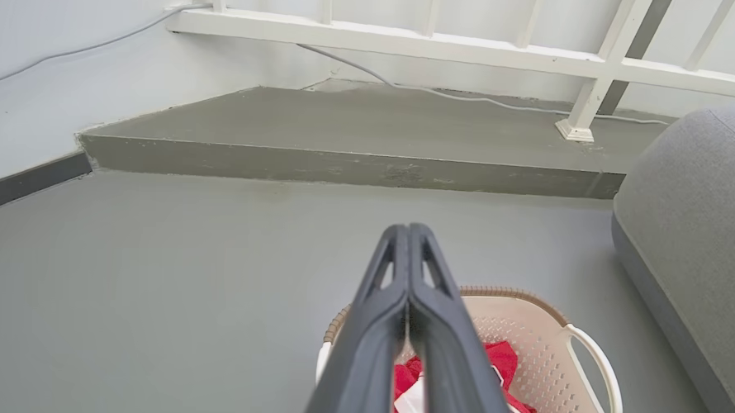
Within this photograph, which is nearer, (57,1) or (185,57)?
(57,1)

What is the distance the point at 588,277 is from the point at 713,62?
671 millimetres

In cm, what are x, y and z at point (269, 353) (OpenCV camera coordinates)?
(-13.2, 19.8, 54.7)

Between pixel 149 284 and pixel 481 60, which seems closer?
pixel 149 284

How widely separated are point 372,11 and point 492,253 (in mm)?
658

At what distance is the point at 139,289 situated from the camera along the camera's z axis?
1.988 feet

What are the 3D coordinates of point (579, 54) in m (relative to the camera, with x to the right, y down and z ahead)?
(0.441, -0.319, 0.814)

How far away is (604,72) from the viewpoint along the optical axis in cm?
82.3

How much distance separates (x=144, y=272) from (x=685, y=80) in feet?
3.69

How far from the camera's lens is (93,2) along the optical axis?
644 mm

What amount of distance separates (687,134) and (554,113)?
48.5 cm

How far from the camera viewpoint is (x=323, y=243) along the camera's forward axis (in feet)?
2.31

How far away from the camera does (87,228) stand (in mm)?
684

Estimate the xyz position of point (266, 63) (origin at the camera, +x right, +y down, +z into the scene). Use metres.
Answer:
(-0.229, -0.327, 0.937)

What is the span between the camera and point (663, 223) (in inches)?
21.75

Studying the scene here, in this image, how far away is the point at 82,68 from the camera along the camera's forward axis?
2.239 feet

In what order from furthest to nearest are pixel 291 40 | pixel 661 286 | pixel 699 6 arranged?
pixel 699 6
pixel 291 40
pixel 661 286

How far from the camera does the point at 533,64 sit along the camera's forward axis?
2.631 ft

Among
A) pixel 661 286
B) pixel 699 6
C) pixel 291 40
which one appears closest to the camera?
pixel 661 286

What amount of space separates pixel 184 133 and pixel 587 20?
994mm

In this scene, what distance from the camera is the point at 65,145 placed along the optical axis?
732 millimetres

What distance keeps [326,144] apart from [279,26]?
8.96 inches

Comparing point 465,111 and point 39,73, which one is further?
point 465,111
